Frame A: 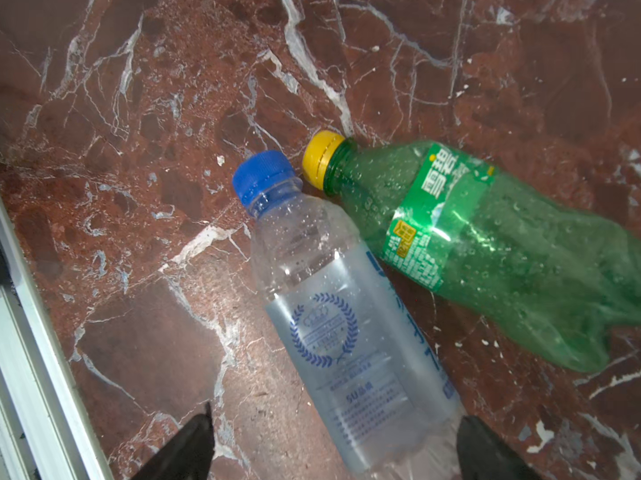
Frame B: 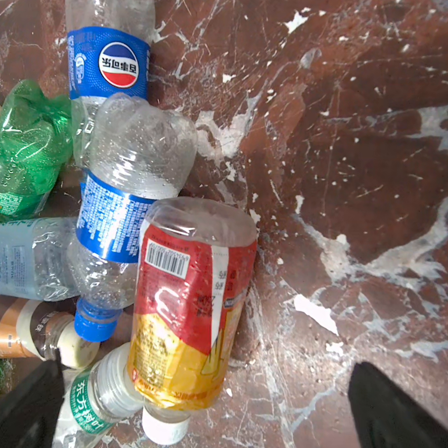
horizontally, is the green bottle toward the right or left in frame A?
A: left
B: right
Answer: B
